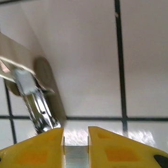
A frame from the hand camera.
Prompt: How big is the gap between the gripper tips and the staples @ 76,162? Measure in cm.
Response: 1.4 centimetres

